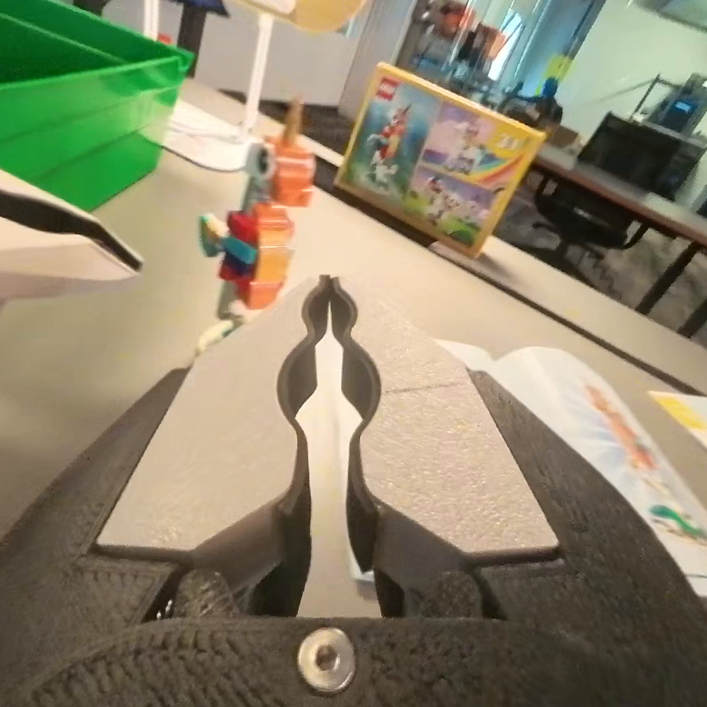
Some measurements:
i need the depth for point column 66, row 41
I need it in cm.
37.1 centimeters
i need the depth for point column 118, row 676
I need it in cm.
5.0 centimeters
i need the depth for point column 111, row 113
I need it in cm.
28.5 centimeters
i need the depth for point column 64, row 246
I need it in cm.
14.8 centimeters
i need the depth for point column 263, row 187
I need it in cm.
20.9 centimeters
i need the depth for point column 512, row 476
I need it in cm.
7.7 centimeters
